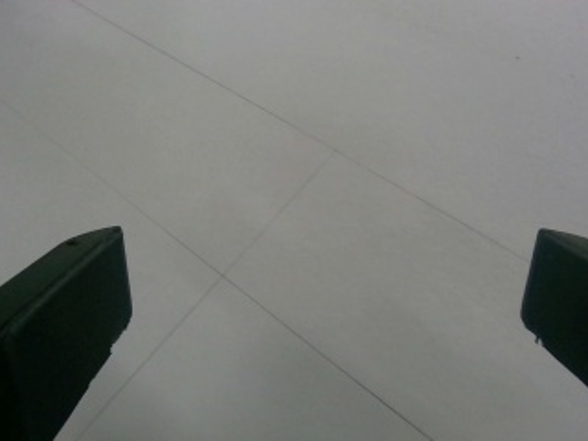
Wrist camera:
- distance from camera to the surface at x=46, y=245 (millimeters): 203
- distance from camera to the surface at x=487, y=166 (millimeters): 214
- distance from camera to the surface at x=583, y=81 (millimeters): 239
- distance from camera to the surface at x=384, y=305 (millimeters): 182
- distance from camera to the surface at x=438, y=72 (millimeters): 247
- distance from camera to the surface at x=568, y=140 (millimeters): 220
